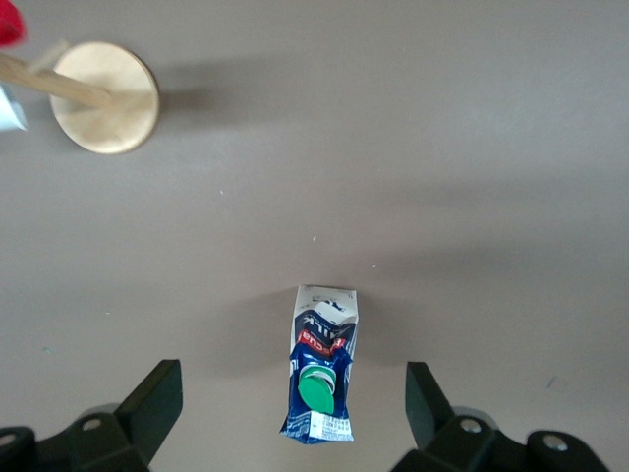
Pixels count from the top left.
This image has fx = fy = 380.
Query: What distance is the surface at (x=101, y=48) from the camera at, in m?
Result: 0.437 meters
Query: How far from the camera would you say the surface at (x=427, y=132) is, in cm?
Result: 46.0 centimeters
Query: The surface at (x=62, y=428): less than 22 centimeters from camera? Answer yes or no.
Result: No
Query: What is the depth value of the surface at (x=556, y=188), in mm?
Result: 471 millimeters
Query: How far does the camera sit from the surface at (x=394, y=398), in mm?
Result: 532 millimeters
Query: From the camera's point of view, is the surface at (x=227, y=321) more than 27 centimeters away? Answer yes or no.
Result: Yes
